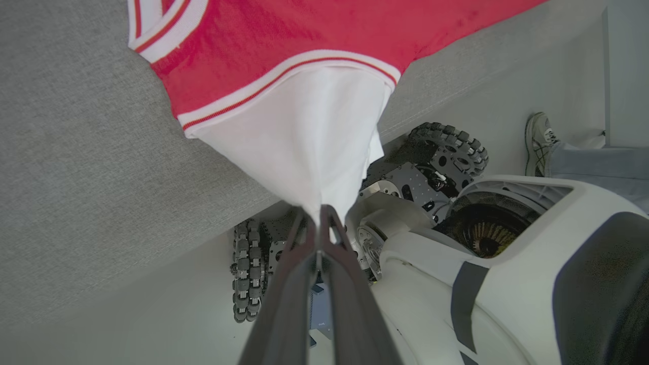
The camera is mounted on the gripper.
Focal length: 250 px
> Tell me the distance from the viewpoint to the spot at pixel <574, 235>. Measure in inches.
It's about 6.9 in away.
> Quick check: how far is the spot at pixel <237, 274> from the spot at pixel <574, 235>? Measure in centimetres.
42.1 cm or so.
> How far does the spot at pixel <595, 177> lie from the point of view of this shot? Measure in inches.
Approximately 30.1 in.
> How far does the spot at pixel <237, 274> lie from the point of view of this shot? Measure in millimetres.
About 415 mm.
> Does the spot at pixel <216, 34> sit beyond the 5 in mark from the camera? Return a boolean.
true
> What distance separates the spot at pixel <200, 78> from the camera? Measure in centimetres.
I'd say 17.8 cm.
